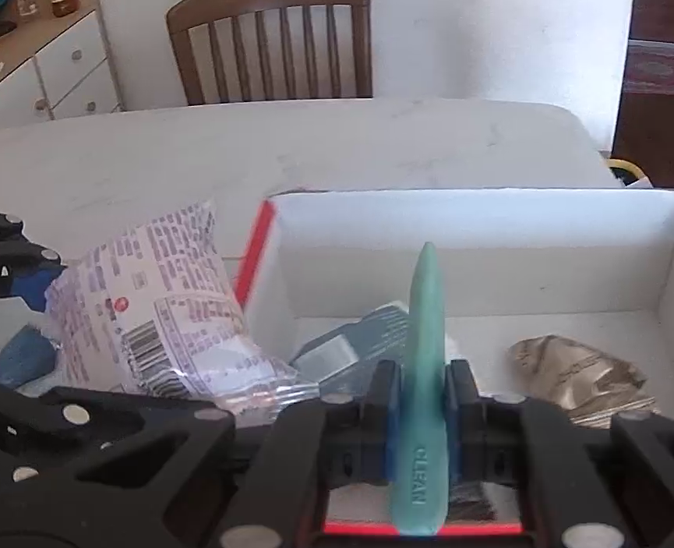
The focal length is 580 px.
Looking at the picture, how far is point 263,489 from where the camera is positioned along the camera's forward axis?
6.9 centimetres

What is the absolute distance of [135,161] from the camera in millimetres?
646

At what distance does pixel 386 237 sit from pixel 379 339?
0.071 meters

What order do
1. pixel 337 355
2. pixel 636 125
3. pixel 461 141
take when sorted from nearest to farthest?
1. pixel 337 355
2. pixel 461 141
3. pixel 636 125

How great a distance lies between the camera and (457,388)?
112 millimetres

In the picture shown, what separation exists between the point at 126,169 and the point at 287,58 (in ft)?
2.420

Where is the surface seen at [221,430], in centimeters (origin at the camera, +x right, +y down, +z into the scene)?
(-1.9, 2.5, 8.9)

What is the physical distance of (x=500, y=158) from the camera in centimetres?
56.3

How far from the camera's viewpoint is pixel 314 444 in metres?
0.084

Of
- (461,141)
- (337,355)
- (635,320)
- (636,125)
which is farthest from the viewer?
(636,125)

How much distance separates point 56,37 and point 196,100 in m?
0.365

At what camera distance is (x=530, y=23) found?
1173 millimetres

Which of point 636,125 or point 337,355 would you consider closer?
point 337,355

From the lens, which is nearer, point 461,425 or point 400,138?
point 461,425

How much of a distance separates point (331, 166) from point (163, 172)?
190 mm

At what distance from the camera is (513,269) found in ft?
1.241

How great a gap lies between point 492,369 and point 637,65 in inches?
101.43

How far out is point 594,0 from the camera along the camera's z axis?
1103mm

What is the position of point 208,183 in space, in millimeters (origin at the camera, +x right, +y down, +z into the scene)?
(-134, -91, 590)

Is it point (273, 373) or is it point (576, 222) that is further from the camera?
point (576, 222)

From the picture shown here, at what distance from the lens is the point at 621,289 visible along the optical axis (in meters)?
0.377

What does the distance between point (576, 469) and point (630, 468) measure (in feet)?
0.034

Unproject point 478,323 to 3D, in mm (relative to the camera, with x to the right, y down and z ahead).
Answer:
(99, 35, 404)
